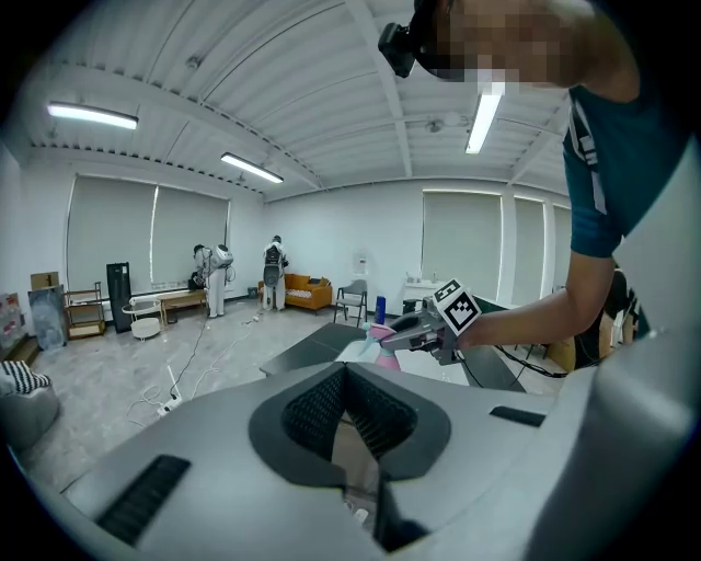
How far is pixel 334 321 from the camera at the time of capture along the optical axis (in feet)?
9.474

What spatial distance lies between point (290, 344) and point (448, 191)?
3.879m

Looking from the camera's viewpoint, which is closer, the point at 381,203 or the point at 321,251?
the point at 381,203

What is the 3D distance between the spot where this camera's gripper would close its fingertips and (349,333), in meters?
0.692

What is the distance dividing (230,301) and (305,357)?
440.3 cm

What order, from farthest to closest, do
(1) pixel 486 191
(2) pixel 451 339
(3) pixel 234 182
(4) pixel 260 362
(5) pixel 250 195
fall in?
(5) pixel 250 195 → (3) pixel 234 182 → (1) pixel 486 191 → (4) pixel 260 362 → (2) pixel 451 339

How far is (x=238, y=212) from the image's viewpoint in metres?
3.745

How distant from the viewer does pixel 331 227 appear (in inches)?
146.21

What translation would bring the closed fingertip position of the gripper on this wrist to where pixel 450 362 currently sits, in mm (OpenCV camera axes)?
(198, 115, 177)

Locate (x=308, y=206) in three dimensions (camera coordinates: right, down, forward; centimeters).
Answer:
(-104.9, -185.8, 390.8)

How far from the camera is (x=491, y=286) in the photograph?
2656 mm

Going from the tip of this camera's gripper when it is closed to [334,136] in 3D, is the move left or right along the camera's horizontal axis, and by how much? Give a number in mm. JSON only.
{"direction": "left", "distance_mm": 237}

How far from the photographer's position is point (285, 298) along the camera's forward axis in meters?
3.550

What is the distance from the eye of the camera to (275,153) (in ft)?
7.292

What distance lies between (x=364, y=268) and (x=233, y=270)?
337.7 cm

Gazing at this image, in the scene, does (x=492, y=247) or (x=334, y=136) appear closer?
(x=334, y=136)

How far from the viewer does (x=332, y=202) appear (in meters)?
3.654

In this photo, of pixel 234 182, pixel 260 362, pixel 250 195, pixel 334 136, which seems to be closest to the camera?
pixel 260 362

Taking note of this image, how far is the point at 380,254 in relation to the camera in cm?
336.1

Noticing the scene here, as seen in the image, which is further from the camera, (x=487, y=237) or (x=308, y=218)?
(x=308, y=218)

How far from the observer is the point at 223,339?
1.948 meters

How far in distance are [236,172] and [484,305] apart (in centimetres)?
546.6

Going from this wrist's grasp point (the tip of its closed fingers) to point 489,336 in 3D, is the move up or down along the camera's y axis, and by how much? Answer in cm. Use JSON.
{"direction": "down", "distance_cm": 5.7}

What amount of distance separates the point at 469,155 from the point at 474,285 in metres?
2.376

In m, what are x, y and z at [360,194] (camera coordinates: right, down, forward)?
(0.243, -1.885, 3.395)

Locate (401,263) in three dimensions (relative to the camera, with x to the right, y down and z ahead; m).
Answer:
(1.036, -0.330, 3.224)

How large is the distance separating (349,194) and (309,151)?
1.322 m
